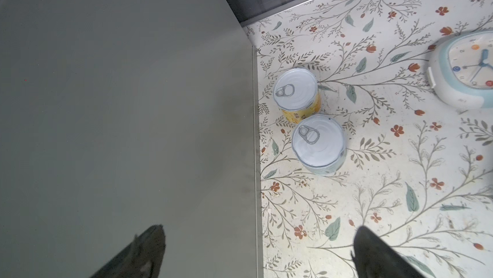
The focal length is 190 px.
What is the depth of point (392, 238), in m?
0.26
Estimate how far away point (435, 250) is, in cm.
23.6
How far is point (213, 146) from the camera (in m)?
0.24
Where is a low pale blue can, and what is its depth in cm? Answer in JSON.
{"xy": [318, 143], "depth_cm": 27.6}
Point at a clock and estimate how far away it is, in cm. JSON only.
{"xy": [485, 68], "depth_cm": 25.3}
